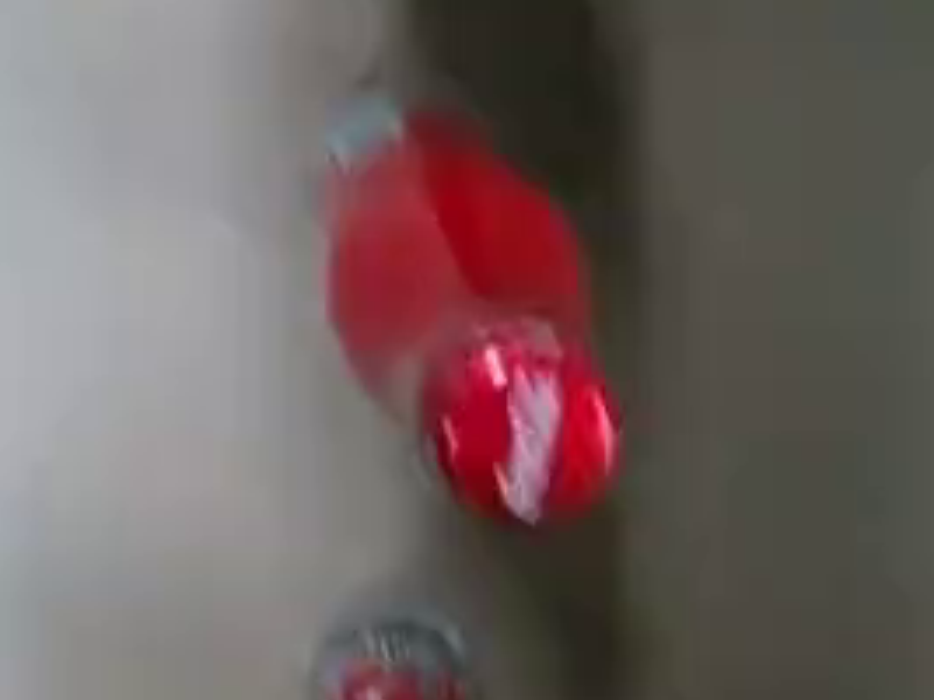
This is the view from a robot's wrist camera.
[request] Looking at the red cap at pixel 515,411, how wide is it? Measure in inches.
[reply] around 1.1 in
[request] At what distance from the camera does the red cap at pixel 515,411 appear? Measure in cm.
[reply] around 19.6 cm
